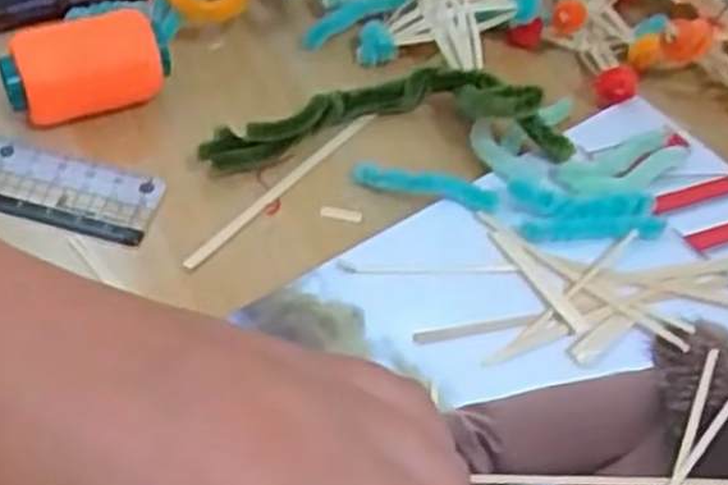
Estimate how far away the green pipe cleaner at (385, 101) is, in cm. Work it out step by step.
Opposite edges: (197, 158), (570, 143)
True size: about 12.5 cm
Size in the image = sqrt((570 - 197)^2 + (158 - 143)^2) = 373 px
Focal length: about 940 px
Distance = focal length * true size / size in the image = 940 * 12.5 / 373 = 31.5 cm
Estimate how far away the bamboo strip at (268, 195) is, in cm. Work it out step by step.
Opposite edges: (186, 270), (369, 115)
True size: about 8.0 cm
Size in the image = sqrt((369 - 186)^2 + (270 - 115)^2) = 240 px
Distance = focal length * true size / size in the image = 940 * 8.0 / 240 = 31.3 cm
